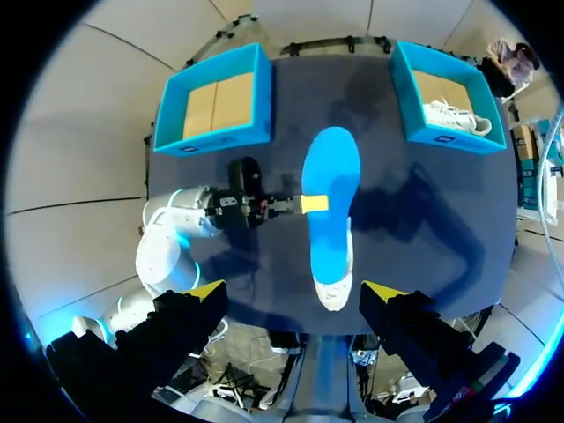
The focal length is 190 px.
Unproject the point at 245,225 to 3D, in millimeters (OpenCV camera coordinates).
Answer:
(-73, 13, 271)

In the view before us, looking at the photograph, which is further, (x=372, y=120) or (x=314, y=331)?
(x=314, y=331)

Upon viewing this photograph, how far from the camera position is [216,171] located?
0.564m

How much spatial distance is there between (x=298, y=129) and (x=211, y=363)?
9.298 ft

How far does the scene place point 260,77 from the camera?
392 millimetres

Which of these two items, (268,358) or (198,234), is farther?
(268,358)

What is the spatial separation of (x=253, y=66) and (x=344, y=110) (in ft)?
1.124

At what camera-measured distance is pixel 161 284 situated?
9.37 inches

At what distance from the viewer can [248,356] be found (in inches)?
62.52

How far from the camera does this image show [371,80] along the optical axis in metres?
0.438

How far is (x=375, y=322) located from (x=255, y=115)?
1.469 feet

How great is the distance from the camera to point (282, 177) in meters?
0.526

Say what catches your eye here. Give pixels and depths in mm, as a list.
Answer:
- insole [330, 203]: 272 mm
- shoe [333, 296]: 452 mm

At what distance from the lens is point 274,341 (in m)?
1.055

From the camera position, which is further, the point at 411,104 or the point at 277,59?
the point at 277,59

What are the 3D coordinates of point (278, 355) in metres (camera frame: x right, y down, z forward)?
(-0.170, 1.434, 1.519)

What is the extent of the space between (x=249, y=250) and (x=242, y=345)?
1.677 meters

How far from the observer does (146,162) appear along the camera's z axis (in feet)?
4.803
